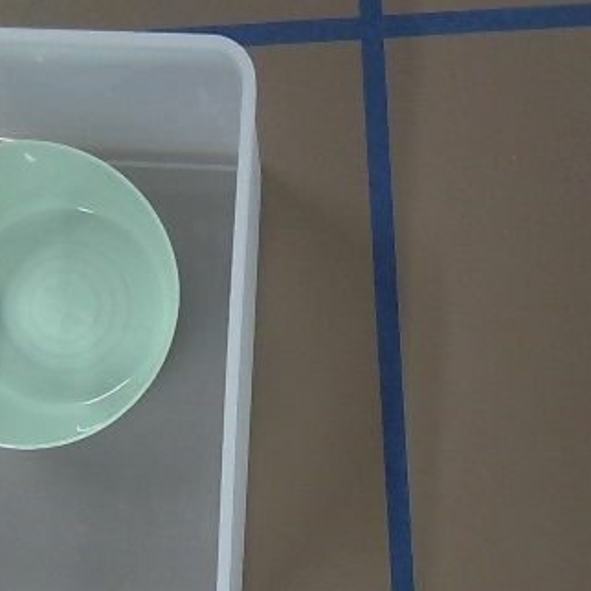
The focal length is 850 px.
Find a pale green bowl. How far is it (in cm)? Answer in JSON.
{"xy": [28, 296], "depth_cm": 37.2}
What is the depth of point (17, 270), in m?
0.372
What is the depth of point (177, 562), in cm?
37.3
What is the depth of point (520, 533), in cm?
37.2
